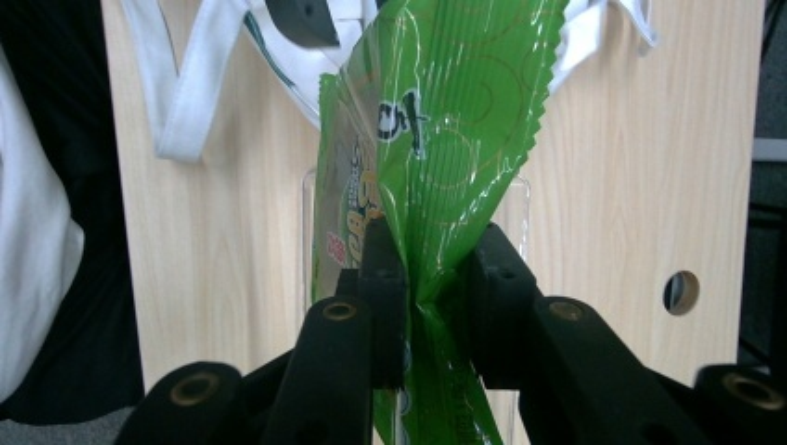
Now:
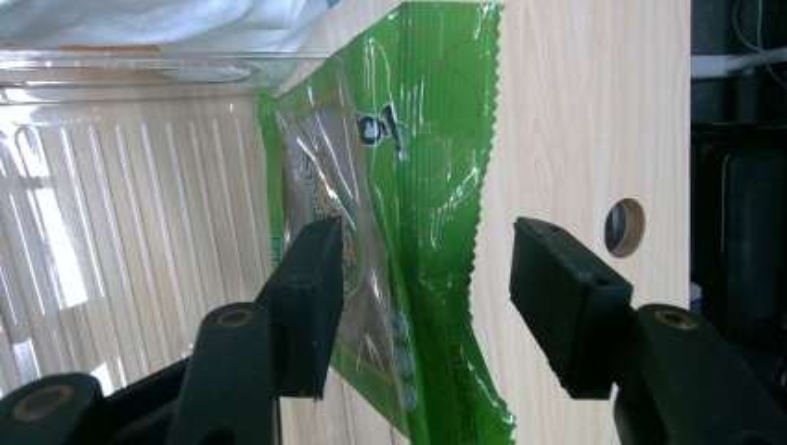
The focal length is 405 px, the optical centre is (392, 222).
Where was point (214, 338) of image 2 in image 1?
on the gripper
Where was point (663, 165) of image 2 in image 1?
[719, 249]
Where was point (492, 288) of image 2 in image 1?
hidden
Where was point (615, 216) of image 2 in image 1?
[675, 283]
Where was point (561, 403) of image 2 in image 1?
hidden
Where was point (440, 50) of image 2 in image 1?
moved
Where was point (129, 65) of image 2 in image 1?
hidden
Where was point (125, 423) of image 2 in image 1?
on the gripper
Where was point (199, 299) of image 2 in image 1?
hidden
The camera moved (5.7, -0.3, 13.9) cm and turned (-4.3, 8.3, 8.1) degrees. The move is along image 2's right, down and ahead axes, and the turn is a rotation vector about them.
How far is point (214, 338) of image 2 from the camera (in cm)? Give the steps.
Same point in image 1: it moves with the camera, so can't triangulate
Estimated depth ≈ 6.0 cm
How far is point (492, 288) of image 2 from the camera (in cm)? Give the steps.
Same point in image 1: hidden, so can't triangulate
Estimated depth ≈ 28.1 cm
